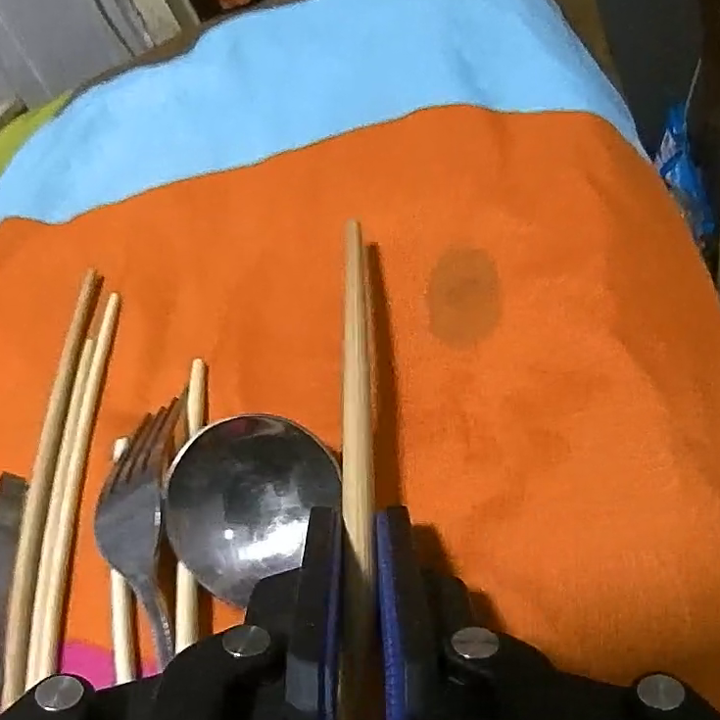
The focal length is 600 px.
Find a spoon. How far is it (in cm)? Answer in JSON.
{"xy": [248, 480], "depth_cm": 13.3}
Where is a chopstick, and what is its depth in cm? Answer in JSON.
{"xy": [24, 568], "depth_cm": 15.3}
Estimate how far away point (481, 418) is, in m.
0.135
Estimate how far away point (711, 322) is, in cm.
14.0
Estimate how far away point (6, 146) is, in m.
0.422
